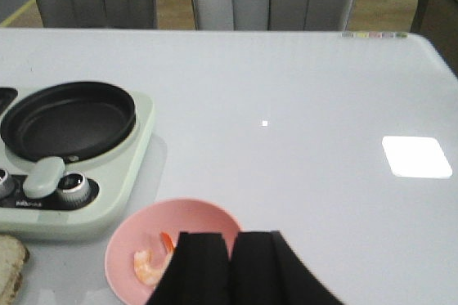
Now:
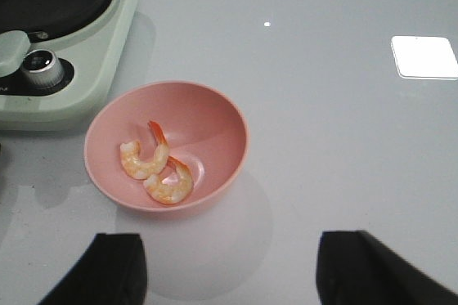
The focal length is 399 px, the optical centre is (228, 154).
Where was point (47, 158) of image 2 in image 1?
[67, 264]
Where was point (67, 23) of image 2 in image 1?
[95, 148]
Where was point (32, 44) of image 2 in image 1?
[65, 166]
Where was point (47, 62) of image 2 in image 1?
[78, 182]
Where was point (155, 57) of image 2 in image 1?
[166, 173]
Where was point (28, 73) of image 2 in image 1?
[61, 192]
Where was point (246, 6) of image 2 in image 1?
[244, 129]
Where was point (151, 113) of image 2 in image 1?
[162, 225]
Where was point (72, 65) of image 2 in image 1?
[97, 184]
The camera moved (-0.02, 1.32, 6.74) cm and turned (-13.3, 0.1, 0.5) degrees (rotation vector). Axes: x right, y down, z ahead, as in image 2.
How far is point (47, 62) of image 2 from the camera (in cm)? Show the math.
Match in image 1: (78, 182)
Lens distortion: small
Without the rotation = (78, 182) rotated by (13.3, -0.1, -0.5) degrees = (75, 90)
Parallax in x = 75 - 47 = 28 px
Pixels from centre = 75 - 228 = -153 px
Depth = (focal length * move right - pixels from centre * move ahead) / parallax = (399 * (-0.02) - (-153) * 6.74) / 28 = (-7.98 - (-1031.22)) / 28 = 1023.24 / 28 = 36.5 cm
